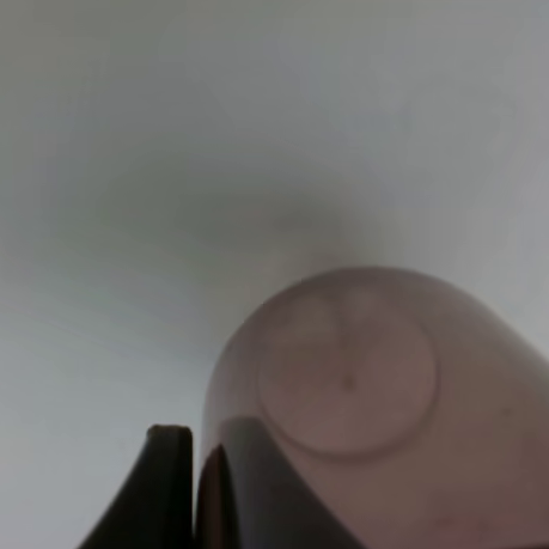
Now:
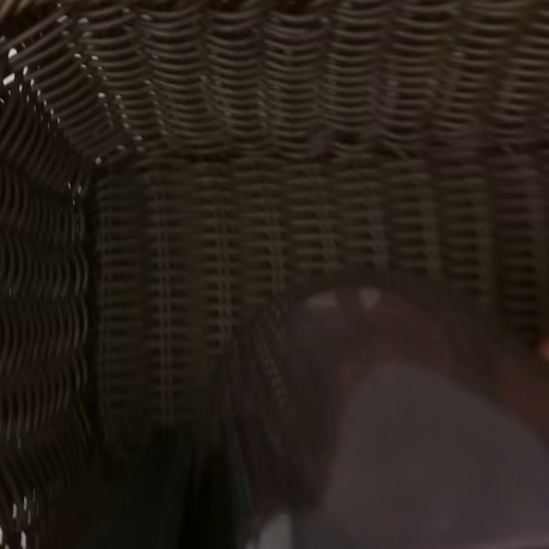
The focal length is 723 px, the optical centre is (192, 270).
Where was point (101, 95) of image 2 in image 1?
out of view
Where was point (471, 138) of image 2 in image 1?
out of view
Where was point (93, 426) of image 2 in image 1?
out of view
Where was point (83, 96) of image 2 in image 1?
out of view
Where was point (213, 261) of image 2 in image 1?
out of view
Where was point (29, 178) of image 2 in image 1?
out of view
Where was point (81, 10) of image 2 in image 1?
out of view
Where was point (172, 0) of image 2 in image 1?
out of view
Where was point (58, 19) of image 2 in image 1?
out of view
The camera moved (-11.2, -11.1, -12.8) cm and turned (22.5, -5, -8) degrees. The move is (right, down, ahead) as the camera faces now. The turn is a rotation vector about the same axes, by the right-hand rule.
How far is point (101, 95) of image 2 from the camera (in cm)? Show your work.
Same point in image 1: out of view, so can't triangulate
Depth by eye ≈ 27.4 cm
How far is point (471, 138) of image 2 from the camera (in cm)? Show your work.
Same point in image 1: out of view, so can't triangulate
Depth by eye ≈ 28.5 cm
